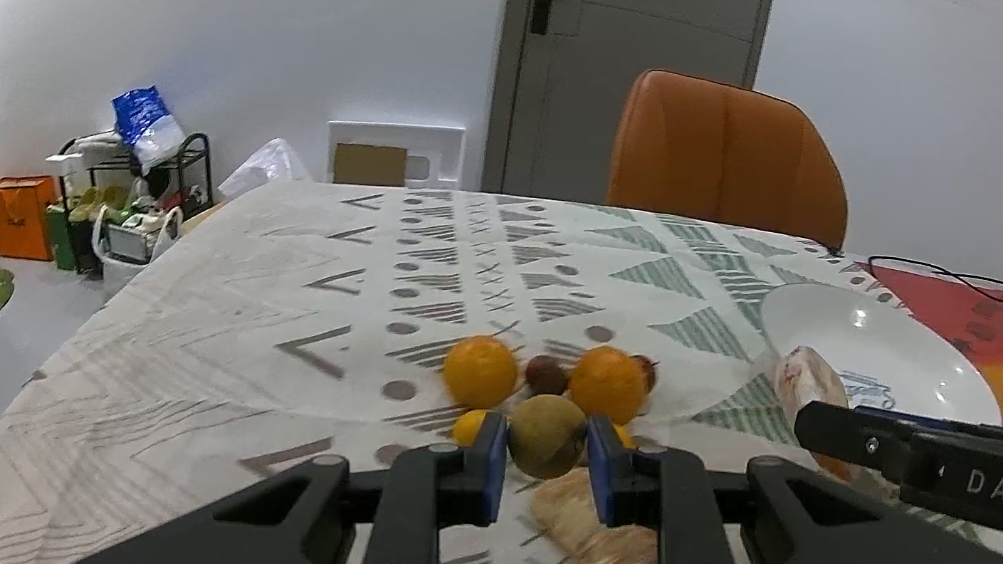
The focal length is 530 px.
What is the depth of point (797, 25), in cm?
142.4
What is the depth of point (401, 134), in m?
1.64
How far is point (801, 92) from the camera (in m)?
1.44
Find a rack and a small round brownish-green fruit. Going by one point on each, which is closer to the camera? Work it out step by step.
Rack: pixel (197, 147), depth ≈ 151.1 cm
Small round brownish-green fruit: pixel (545, 426), depth ≈ 14.0 cm
Comparison: 14.0 < 151.1
Answer: small round brownish-green fruit
